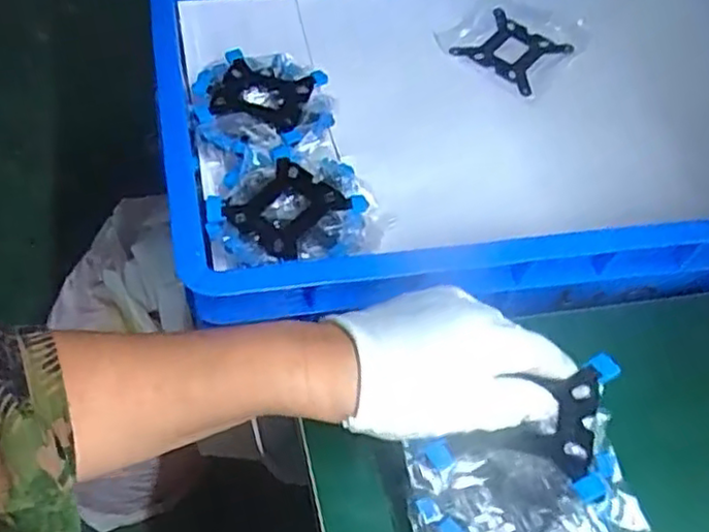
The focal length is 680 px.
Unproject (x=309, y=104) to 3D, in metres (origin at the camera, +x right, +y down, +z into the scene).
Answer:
(-0.038, -0.129, 0.562)

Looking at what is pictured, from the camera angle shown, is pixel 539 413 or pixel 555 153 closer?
pixel 539 413

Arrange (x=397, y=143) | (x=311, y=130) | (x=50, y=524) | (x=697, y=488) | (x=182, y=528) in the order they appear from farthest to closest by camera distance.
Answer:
(x=182, y=528) > (x=397, y=143) > (x=311, y=130) > (x=697, y=488) > (x=50, y=524)

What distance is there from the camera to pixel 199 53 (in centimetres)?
68.5

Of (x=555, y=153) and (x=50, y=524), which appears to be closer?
(x=50, y=524)

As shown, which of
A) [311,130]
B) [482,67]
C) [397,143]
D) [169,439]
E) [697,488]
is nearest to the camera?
[169,439]

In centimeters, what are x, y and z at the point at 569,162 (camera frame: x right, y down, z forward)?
(18.8, -9.0, 64.2)

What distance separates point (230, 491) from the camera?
1.11m

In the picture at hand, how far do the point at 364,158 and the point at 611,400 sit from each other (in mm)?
270

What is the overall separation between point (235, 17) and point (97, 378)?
45.1 centimetres

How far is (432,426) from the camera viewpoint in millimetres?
360

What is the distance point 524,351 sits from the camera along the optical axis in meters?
0.38

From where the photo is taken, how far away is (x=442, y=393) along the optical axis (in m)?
0.36

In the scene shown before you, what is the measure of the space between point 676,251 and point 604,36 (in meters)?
0.29

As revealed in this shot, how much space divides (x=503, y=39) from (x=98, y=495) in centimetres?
86.2

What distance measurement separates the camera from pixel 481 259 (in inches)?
17.98

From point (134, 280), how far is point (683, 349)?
0.59 metres

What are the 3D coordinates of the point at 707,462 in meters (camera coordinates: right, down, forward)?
(0.222, 0.125, 0.453)

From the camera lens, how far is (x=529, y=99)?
664 millimetres

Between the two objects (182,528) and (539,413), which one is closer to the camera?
(539,413)

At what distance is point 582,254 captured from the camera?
1.553ft

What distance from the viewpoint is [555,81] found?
675mm

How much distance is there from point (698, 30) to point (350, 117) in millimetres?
380
